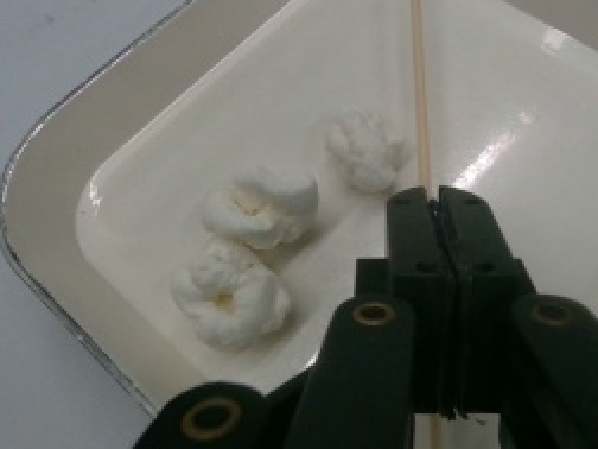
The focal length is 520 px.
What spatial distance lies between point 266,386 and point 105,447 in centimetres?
3.7

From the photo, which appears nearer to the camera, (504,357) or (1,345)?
(504,357)

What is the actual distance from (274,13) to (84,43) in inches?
2.36

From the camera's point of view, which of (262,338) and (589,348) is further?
(262,338)

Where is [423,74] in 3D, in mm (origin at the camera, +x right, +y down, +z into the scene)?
(35, -43, 141)

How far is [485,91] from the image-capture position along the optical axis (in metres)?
0.14

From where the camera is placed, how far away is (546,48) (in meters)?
0.14

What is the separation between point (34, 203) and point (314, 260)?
0.221ft

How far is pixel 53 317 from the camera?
5.26 inches

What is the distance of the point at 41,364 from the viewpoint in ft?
0.42

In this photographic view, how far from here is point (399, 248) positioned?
83 millimetres

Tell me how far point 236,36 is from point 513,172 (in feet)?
0.29

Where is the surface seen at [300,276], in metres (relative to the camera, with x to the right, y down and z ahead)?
(0.001, 0.012, 0.124)

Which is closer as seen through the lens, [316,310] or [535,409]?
[535,409]

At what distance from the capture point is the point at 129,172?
0.472 feet

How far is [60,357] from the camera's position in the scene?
12.9 centimetres

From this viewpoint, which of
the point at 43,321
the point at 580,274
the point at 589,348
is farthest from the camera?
the point at 43,321

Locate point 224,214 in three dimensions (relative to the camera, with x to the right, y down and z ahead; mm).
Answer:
(-16, -2, 115)

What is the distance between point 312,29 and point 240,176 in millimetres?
63

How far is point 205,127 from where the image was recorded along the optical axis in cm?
14.6

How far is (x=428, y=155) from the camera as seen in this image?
0.13 metres

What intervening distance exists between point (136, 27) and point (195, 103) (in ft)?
0.13

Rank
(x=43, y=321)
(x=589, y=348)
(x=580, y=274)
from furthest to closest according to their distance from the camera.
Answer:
(x=43, y=321)
(x=580, y=274)
(x=589, y=348)
